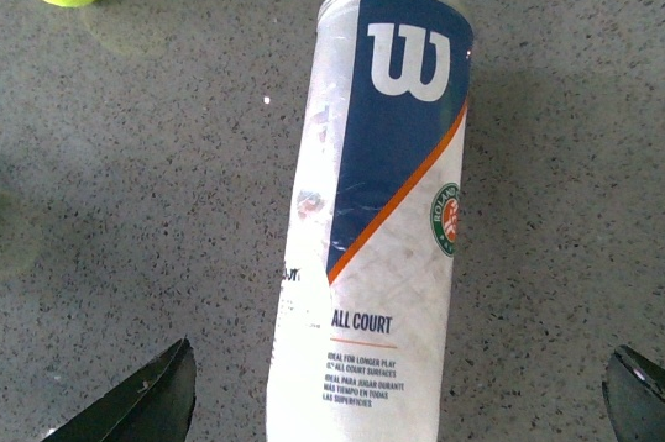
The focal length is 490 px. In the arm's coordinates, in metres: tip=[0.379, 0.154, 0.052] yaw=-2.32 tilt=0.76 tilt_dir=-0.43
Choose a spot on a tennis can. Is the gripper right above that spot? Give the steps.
Tennis can: pixel (375, 227)
Spot straight below the gripper: (439, 348)
Error right in the image ≈ -0.021 m
Error up in the image ≈ 0.045 m
Image right, in the arm's axes = (cos(yaw), sin(yaw)) = (cos(-2.32), sin(-2.32)) = (-0.681, -0.732)
Image up, in the arm's axes = (-sin(yaw), cos(yaw)) = (0.732, -0.681)
Move = error right × image right + error up × image up = -0.021 × (-0.681, -0.732) + 0.045 × (0.732, -0.681) = (0.047, -0.015) m
Target = tip + move = (0.379, 0.154) + (0.047, -0.015) = (0.426, 0.139) m
Length of the move = √(0.047² + (-0.015)²) = 0.049 m
Lined up (within 0.02 m)? 0.049 ≥ 0.02, so no
